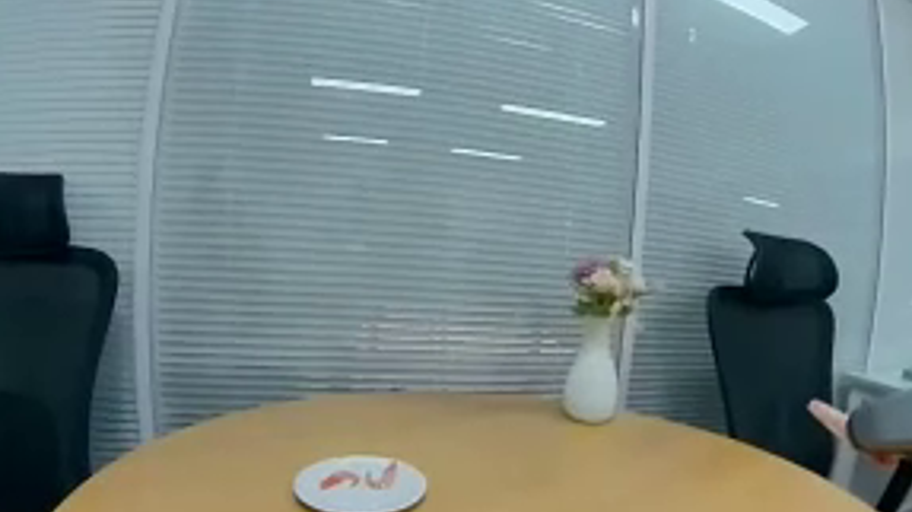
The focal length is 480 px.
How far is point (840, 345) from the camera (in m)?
1.34
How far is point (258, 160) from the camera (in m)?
0.90
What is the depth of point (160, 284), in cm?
88.0
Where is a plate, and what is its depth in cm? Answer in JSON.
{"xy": [357, 484], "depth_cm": 53.3}
